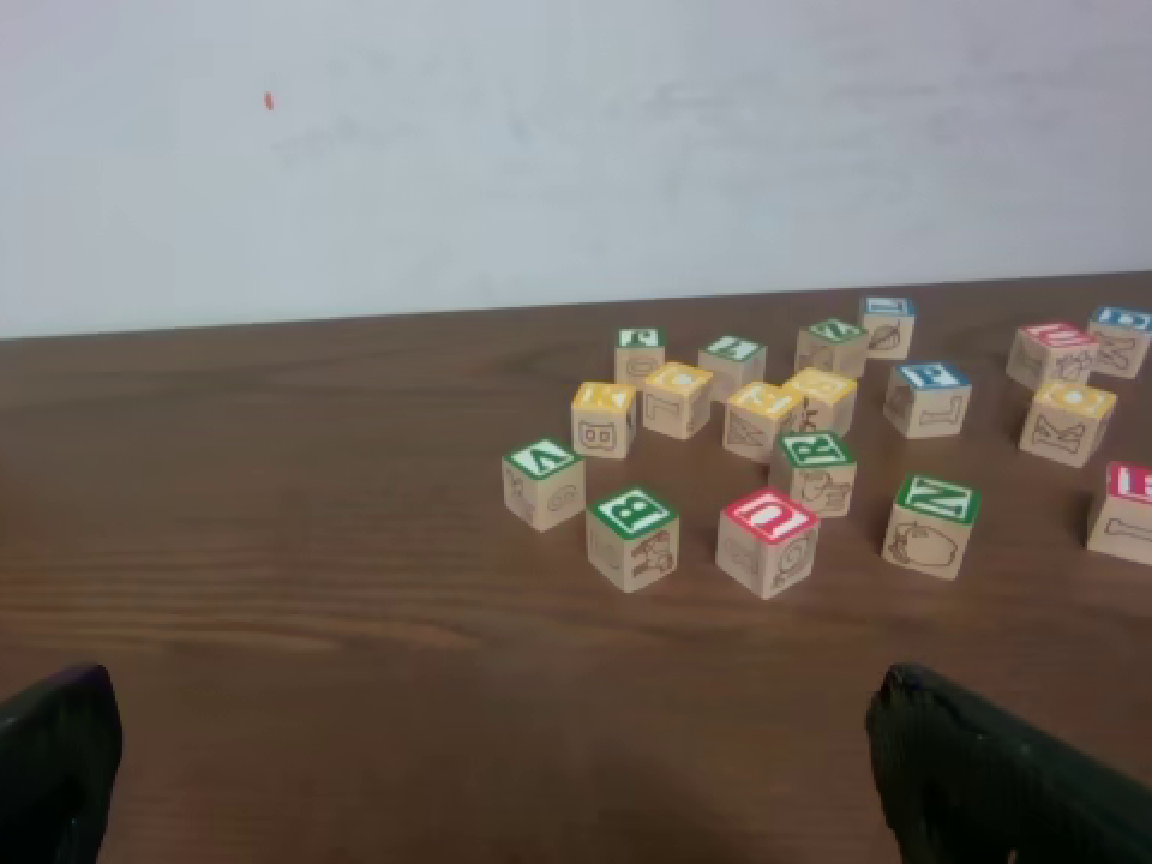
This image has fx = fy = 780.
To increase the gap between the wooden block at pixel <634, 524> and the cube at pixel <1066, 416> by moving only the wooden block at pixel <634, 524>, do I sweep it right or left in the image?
left
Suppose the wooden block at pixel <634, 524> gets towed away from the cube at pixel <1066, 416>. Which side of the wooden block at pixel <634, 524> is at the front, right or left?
left
